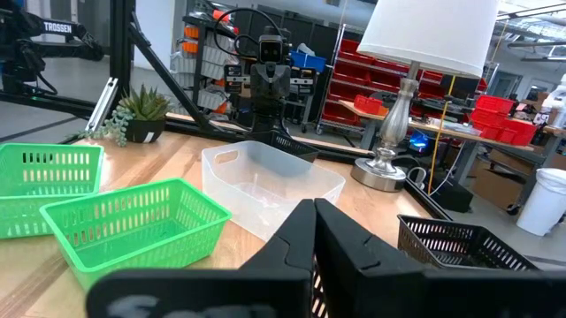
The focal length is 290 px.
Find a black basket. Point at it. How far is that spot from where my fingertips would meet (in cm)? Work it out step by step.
Where the fingertips would meet: at (311, 209), depth ≈ 10.9 cm
Black basket: at (447, 244), depth ≈ 44.5 cm
Forward = object depth − fingertip depth = 44.5 − 10.9 = 33.6 cm
Right of the fingertips ≈ 24.4 cm
Down from the fingertips ≈ 11.2 cm
Straight-line distance = √(forward² + right² + down²) = √(33.6² + 24.4² + 11.2²) = 43.0 cm
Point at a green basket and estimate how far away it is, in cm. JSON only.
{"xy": [146, 225], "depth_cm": 35.6}
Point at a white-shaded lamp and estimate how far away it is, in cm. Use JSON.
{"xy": [429, 34], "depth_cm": 50.5}
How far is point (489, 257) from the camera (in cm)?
42.4
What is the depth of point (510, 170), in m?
2.99
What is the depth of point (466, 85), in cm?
337.3
